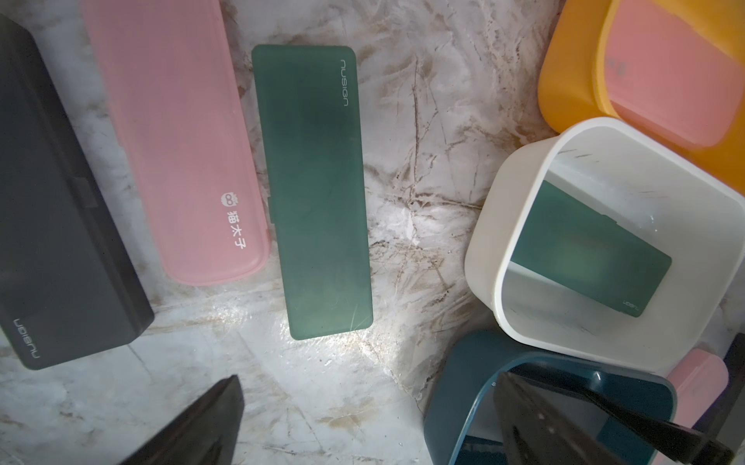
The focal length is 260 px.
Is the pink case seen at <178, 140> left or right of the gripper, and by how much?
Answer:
0.124m left
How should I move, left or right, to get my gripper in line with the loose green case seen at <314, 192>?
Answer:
left
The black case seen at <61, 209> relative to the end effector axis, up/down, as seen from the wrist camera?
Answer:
0.033m up
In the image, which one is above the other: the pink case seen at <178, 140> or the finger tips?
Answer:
the pink case seen at <178, 140>
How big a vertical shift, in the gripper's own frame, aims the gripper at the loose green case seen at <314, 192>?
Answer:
0.032m up
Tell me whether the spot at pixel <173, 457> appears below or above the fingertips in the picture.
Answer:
below
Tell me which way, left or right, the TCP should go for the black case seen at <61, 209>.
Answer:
left
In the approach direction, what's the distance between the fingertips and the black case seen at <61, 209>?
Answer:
0.087m
